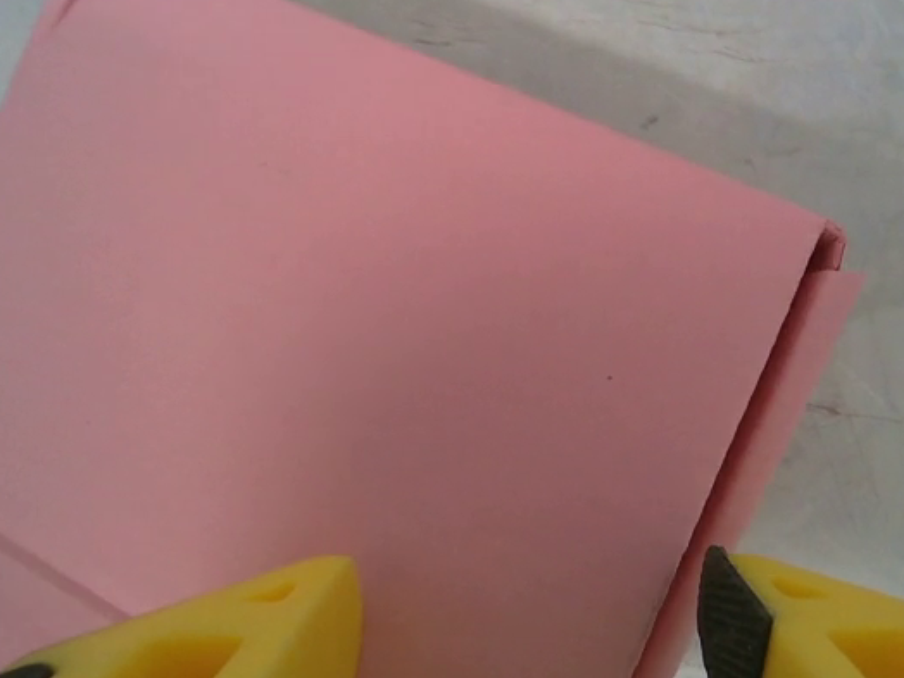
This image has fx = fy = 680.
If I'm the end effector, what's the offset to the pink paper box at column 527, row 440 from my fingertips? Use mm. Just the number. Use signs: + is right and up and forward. (-1, 15, 15)
